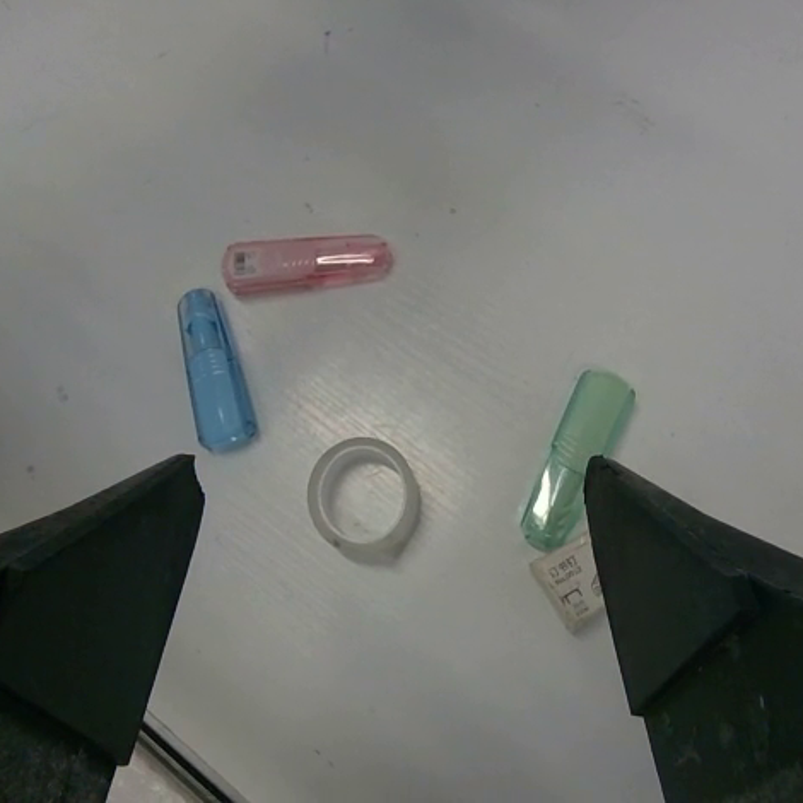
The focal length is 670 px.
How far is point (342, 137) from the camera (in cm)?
37.1
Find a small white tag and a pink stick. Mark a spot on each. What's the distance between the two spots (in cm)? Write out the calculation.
Small white tag: at (573, 585), depth ≈ 28.1 cm
Pink stick: at (308, 263), depth ≈ 33.8 cm
Difference in the image plane ≈ 18.9 cm
Depth difference = 33.8 - 28.1 = 5.7 cm
Total distance = √(difference in the image plane² + depth difference²) = √(18.9² + 5.7²) = 19.7 cm
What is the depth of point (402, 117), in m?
0.372
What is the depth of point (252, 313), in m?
0.345
